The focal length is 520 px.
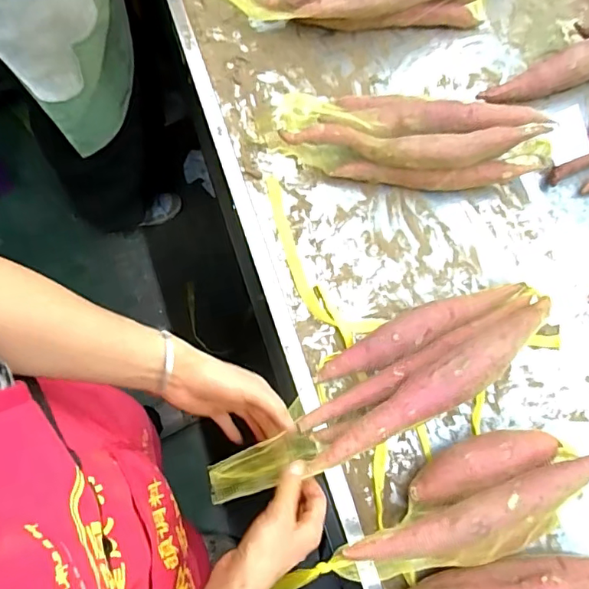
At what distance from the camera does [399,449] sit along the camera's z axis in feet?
1.920

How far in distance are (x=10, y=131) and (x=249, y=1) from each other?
3.757ft

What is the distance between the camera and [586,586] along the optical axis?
0.513 metres

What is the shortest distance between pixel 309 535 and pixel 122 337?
253 millimetres

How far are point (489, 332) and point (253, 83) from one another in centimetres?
43.6

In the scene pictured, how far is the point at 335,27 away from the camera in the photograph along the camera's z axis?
2.325ft

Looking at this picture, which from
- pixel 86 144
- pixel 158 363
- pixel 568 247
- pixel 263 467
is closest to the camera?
pixel 158 363

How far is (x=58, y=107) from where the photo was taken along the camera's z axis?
80.3cm

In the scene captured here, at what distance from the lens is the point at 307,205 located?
0.659 meters

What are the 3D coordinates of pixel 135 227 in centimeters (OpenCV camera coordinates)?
(-43.7, -18.3, 142.2)

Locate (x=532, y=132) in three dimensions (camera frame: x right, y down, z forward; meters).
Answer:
(0.283, -0.192, 0.633)

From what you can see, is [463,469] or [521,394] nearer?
[463,469]

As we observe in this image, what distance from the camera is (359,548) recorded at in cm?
46.2

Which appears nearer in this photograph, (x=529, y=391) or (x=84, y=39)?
(x=529, y=391)

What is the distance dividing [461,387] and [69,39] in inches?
26.73

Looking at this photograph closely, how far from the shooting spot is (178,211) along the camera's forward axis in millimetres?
1448

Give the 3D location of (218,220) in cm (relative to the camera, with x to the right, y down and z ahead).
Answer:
(-21.3, -20.4, 145.5)

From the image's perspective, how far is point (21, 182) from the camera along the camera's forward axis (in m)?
1.379

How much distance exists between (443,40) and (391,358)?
1.530 ft

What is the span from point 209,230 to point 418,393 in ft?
3.410

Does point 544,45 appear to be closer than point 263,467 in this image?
No

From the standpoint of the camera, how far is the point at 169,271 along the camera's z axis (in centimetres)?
142.7

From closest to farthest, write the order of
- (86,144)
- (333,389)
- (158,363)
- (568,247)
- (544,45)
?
(158,363), (333,389), (568,247), (544,45), (86,144)
